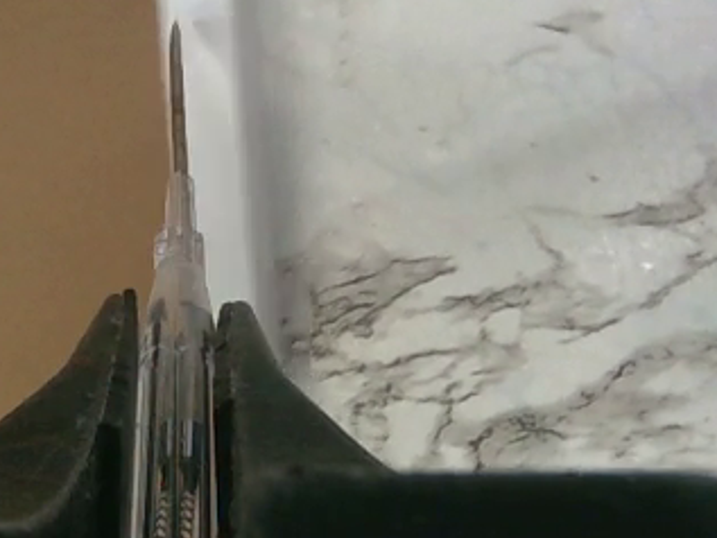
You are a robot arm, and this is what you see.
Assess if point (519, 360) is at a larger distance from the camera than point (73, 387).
yes
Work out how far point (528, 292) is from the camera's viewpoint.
23.9 centimetres
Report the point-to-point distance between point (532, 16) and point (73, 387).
15.9 centimetres
